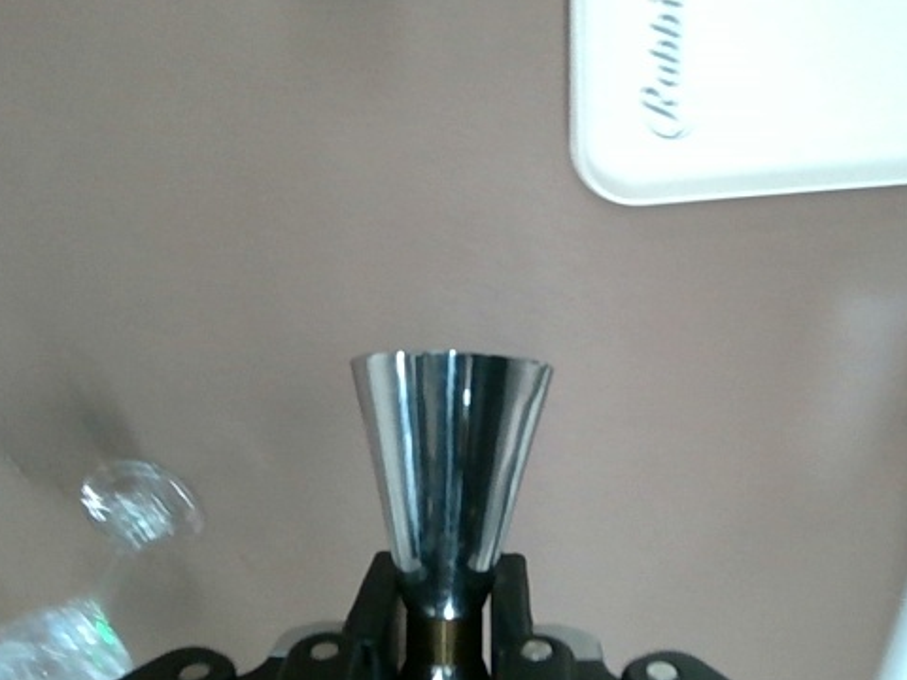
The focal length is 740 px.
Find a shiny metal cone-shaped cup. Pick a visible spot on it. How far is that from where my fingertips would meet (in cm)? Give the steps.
Where the fingertips would meet: at (447, 625), depth: about 16.4 cm
Shiny metal cone-shaped cup: at (452, 416), depth: about 13.2 cm
Forward = object depth - fingertip depth = 13.2 - 16.4 = -3.2 cm
Right of the fingertips: about 0.3 cm
Down from the fingertips: about -5.0 cm
Total distance = sqrt(forward^2 + right^2 + down^2) = sqrt((-3.2)^2 + 0.3^2 + (-5.0)^2) = 5.9 cm
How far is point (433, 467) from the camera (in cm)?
13.2
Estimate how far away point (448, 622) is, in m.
0.14
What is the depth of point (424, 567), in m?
0.14
